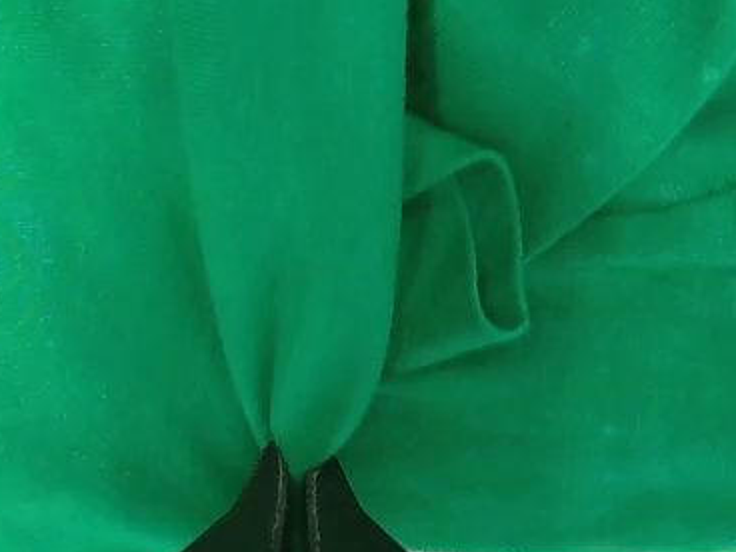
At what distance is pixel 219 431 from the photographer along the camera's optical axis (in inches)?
5.51

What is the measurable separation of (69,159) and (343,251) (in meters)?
0.05

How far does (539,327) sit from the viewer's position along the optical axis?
0.13m

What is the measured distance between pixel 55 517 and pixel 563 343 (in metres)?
0.10

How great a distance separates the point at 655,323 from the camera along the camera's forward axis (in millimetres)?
133

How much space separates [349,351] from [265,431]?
22mm

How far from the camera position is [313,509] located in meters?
0.11

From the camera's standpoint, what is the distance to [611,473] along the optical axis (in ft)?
0.45

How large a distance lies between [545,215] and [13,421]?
102 mm

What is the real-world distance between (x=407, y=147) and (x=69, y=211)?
0.06 metres

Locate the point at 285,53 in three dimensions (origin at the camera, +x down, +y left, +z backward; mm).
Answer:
(-33, 13, -121)

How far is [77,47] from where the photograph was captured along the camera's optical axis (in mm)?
128

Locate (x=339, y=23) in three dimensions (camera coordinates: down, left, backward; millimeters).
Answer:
(-37, 4, -119)

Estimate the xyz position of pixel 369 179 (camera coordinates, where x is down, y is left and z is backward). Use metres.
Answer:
(-0.015, 0.000, -0.123)

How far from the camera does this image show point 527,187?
0.13 metres

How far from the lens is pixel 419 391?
137 millimetres

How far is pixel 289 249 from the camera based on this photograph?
127 millimetres

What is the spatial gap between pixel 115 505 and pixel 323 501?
55 millimetres
